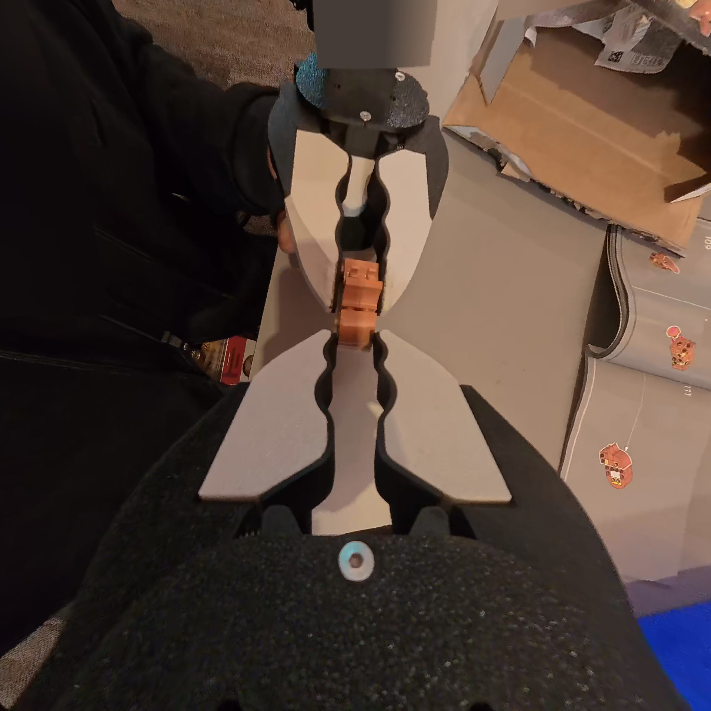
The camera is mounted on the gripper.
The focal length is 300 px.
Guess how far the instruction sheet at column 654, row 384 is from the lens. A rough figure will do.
28 centimetres
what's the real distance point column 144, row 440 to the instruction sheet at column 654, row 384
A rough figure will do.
44 centimetres
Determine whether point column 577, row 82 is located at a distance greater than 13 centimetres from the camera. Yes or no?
yes
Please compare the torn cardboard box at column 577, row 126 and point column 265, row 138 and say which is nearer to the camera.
point column 265, row 138
